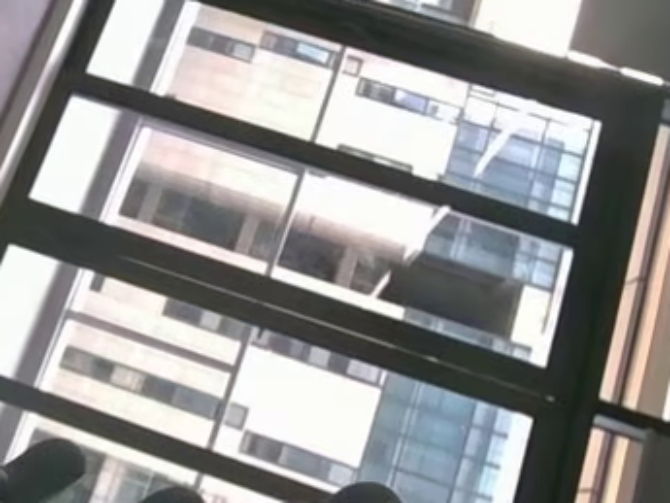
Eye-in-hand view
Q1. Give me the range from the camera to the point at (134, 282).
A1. 2.52 m

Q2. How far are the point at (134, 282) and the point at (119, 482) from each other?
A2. 0.58 m

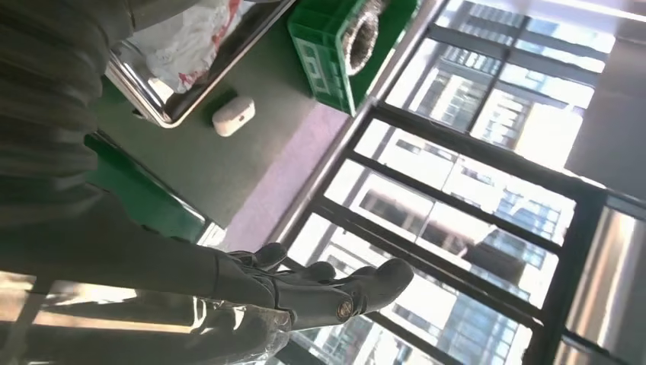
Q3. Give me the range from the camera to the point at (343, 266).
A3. 2.40 m

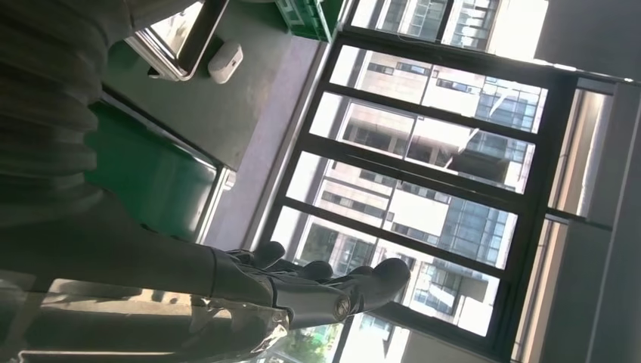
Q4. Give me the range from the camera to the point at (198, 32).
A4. 0.42 m

